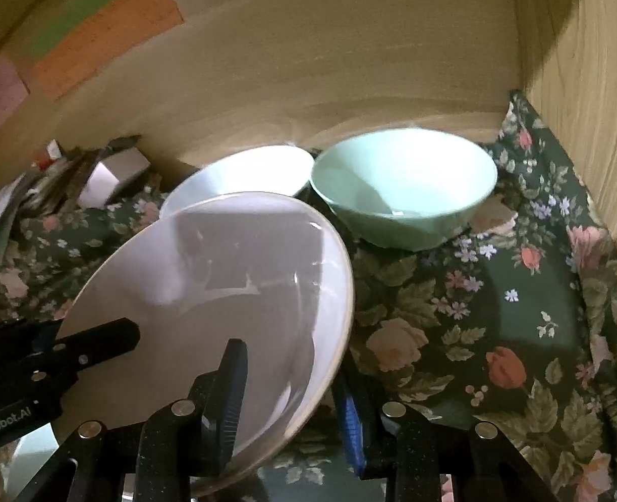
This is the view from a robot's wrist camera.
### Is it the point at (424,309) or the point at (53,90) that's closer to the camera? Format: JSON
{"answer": "point at (424,309)"}

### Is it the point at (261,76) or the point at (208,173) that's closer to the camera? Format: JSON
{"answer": "point at (261,76)"}

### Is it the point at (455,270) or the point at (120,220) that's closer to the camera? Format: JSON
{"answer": "point at (455,270)"}

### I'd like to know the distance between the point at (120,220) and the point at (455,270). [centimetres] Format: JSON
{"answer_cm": 31.0}

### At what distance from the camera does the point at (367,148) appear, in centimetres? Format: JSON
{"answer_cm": 27.5}

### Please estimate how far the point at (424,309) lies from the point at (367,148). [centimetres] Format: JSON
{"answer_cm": 16.0}

